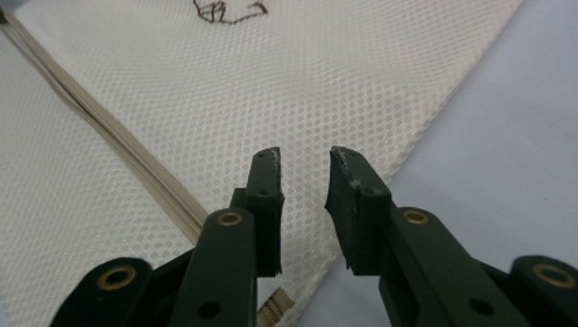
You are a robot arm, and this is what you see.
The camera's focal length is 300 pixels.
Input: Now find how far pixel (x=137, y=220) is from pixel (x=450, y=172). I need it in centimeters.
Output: 13.8
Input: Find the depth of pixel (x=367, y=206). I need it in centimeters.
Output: 7.2
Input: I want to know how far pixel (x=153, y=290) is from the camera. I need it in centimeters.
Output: 5.7
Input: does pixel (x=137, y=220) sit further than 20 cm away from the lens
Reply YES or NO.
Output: NO
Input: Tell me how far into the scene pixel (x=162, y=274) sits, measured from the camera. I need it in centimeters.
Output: 6.1
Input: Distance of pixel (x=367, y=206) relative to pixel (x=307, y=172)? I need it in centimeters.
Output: 5.6
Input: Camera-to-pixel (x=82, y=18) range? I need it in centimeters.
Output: 22.5
